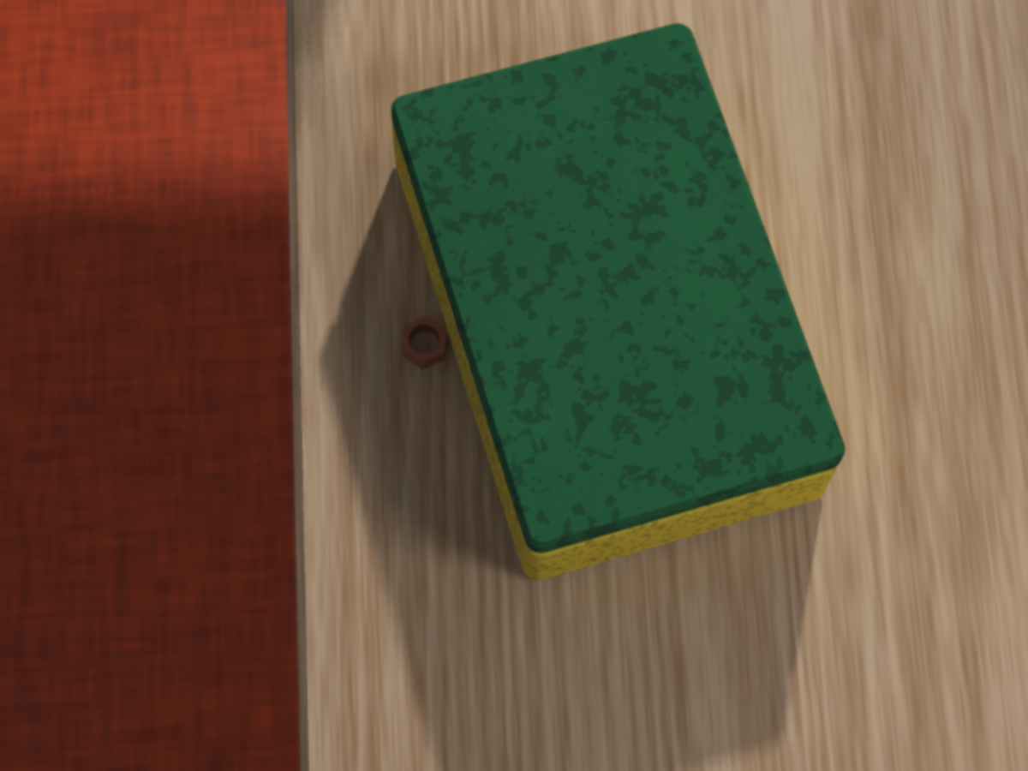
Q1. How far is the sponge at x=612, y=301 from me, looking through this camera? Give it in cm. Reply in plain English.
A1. 47 cm or so.

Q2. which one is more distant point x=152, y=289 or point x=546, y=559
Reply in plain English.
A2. Point x=152, y=289 sits farther back.

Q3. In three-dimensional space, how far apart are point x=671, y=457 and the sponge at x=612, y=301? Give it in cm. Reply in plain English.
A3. That's roughly 4 cm.

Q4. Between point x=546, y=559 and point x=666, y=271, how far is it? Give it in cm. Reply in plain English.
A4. Around 7 cm.

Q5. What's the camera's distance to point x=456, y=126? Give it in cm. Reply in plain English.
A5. 48 cm from the camera.

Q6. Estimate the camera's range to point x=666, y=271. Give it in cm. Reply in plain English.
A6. Maybe 47 cm.

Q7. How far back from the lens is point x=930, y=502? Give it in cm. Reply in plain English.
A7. Approximately 48 cm.

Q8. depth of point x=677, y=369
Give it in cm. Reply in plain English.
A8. 46 cm.

